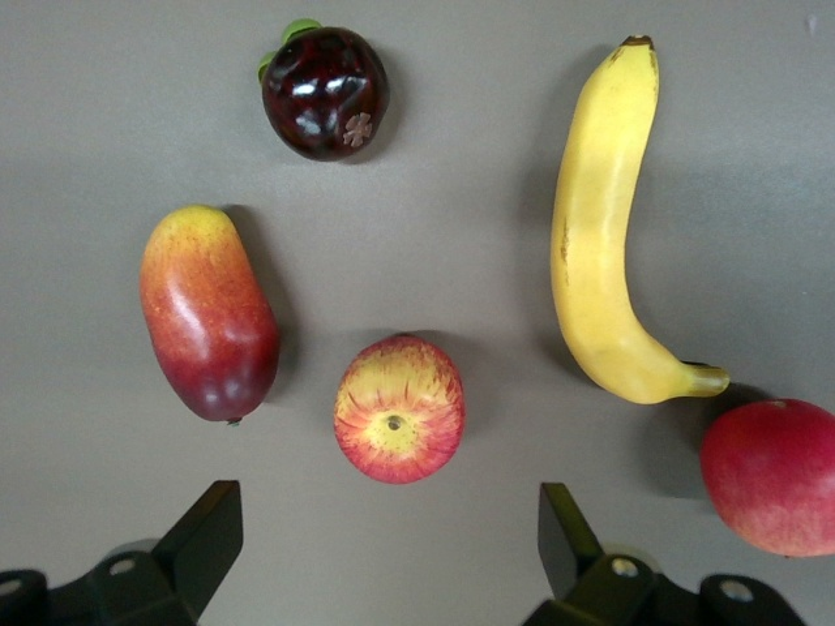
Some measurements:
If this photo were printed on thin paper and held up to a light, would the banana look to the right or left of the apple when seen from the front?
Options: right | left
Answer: right
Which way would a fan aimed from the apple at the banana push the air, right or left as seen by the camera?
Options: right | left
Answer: right
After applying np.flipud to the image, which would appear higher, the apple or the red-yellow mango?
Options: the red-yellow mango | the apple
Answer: the apple
